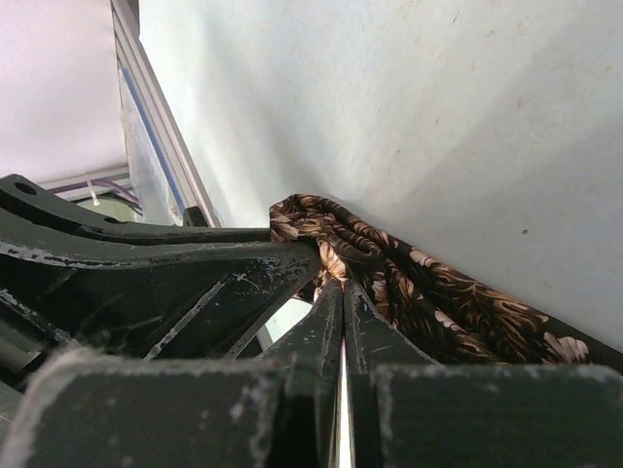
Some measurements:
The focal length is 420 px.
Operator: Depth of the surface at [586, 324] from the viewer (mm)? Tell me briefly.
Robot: About 86 mm.
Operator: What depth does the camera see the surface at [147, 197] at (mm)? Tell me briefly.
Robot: Approximately 539 mm.
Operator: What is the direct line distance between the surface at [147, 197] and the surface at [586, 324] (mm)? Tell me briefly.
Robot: Around 528 mm.
